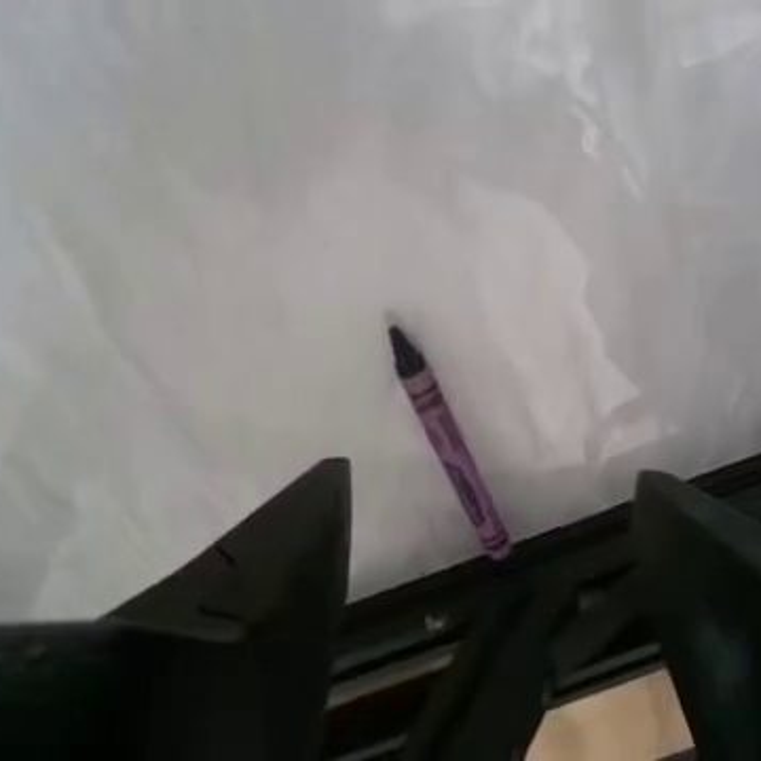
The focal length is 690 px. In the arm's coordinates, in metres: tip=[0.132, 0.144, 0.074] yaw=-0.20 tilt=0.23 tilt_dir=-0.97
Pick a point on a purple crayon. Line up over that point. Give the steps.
Purple crayon: at (413, 368)
Where the gripper would land: (430, 332)
Offset right in the image ≈ -0.004 m
Offset up in the image ≈ -0.009 m
Image right, in the arm's axes = (cos(yaw), sin(yaw)) = (cos(-0.20), sin(-0.20)) = (0.980, -0.199)
Image up, in the arm's axes = (-sin(yaw), cos(yaw)) = (0.199, 0.980)
Move = offset right × image right + offset up × image up = -0.004 × (0.980, -0.199) + (-0.009) × (0.199, 0.980) = (-0.006, -0.008) m
Target = tip + move = (0.132, 0.144) + (-0.006, -0.008) = (0.126, 0.136) m
Distance to move = √((-0.006)² + (-0.008)²) = 0.010 m
Lined up to begin with (within 0.02 m)? 0.010 < 0.02, so yes
